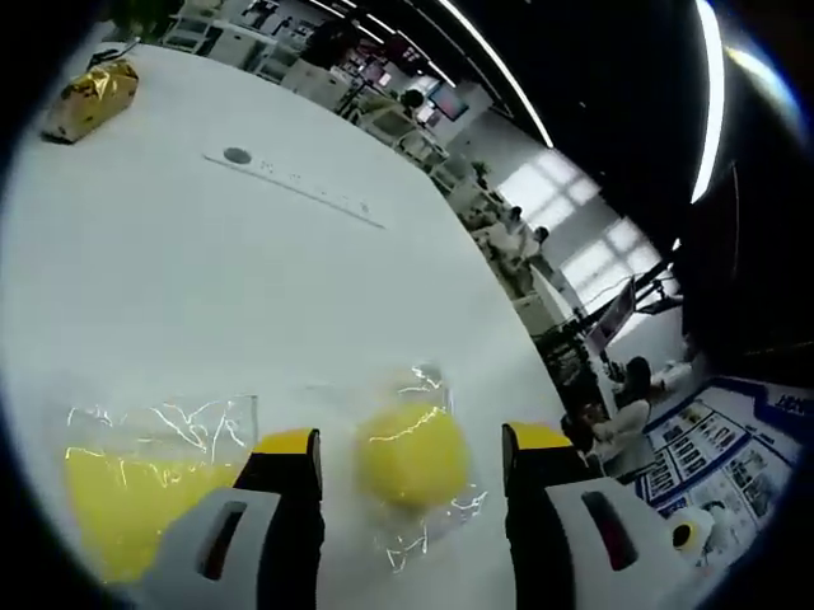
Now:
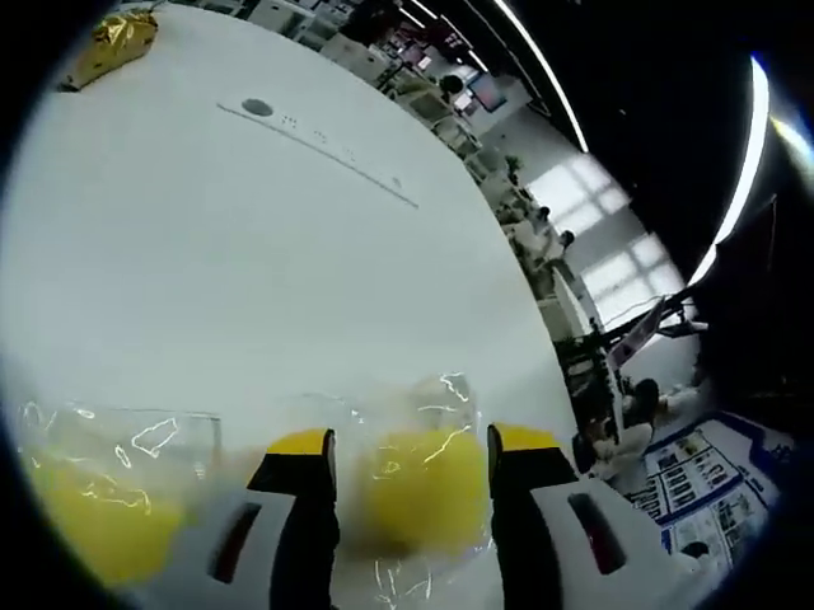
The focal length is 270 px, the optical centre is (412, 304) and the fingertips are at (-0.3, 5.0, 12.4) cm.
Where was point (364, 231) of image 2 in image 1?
[341, 257]
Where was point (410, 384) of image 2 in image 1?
[389, 373]
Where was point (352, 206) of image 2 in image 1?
[329, 236]
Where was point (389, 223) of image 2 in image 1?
[362, 246]
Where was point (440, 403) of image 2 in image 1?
[417, 385]
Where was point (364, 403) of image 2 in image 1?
[351, 389]
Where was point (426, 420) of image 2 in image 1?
[406, 399]
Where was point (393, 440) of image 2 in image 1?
[378, 417]
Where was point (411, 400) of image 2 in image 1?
[391, 385]
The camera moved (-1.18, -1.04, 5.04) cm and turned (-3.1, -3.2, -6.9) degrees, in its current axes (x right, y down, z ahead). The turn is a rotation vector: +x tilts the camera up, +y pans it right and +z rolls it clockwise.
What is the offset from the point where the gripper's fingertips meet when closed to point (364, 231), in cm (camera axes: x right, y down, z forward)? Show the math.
Match in image 1: (341, 257)
Lens distortion: small
With the camera's turn undone = (341, 257) rotated by (3.1, 3.2, 6.9) degrees = (363, 235)
Shift in y = 235 - 231 = 4 px, too small to triangulate
Estimated depth ≈ 24.0 cm
Right of the camera ≈ -4.4 cm
Down from the camera ≈ -6.7 cm
From the fingertips = (right, down, depth) - fingertips = (-4.4, -6.7, 24.0) - (-0.3, 5.0, 12.4) = (-4.1, -11.7, 11.6) cm
Between the fingers? no
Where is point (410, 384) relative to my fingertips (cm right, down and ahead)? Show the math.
Match in image 1: (389, 373)
Lens distortion: small
With the camera's turn undone = (389, 373) rotated by (3.1, 3.2, 6.9) degrees = (397, 355)
Shift in y = 355 - 384 = -29 px
Pixels from centre = 355 - 304 = 51 px
Depth = (focal length * move down - pixels from centre * move ahead) / shift = (270 * (-1.04) - 51 * 5.04) / (-29) = (-280.8 - 257.04) / (-29) = -537.84 / (-29) = 18.5 cm
Right of the camera = (x - centre x) * depth / focal length = (410 - 412) * 18.5 / 270 = -0.1 cm
Down from the camera = (y - centre y) * depth / focal length = (384 - 304) * 18.5 / 270 = 5.5 cm
From the fingertips = (right, down, depth) - fingertips = (-0.1, 5.5, 18.5) - (-0.3, 5.0, 12.4) = (0.2, 0.5, 6.1) cm
Between the fingers? no
